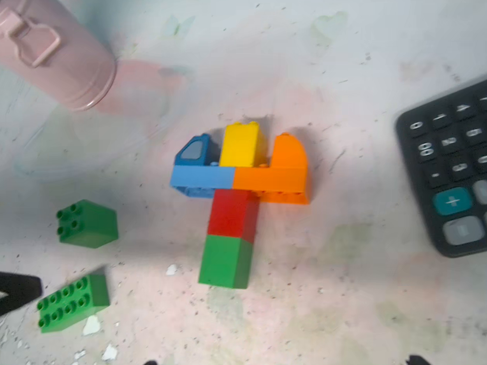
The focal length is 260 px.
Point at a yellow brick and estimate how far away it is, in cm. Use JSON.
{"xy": [246, 145], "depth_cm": 23.9}
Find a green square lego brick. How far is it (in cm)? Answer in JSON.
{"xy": [227, 252], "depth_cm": 21.8}
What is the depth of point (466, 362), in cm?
18.6
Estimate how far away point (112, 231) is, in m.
0.283
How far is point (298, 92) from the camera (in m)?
0.277
